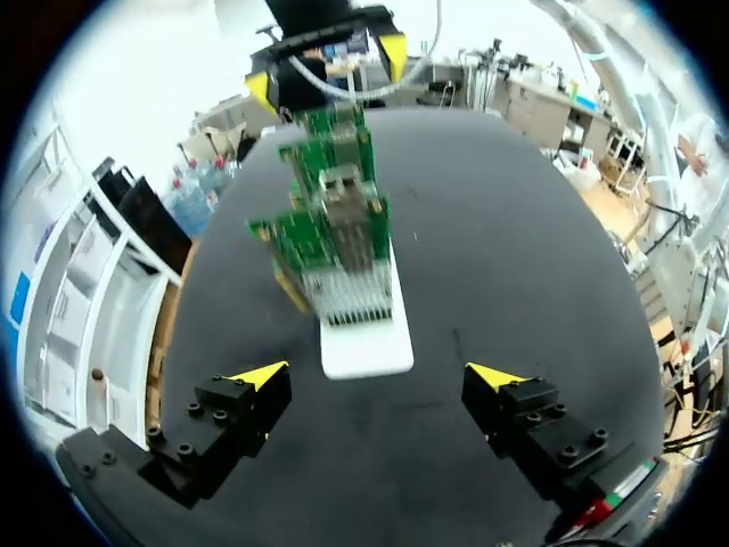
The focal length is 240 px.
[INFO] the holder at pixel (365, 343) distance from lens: 210 millimetres.
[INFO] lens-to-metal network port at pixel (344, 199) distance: 82 millimetres.
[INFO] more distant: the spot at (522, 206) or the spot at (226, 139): The spot at (226, 139).
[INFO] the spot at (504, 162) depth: 370 millimetres.
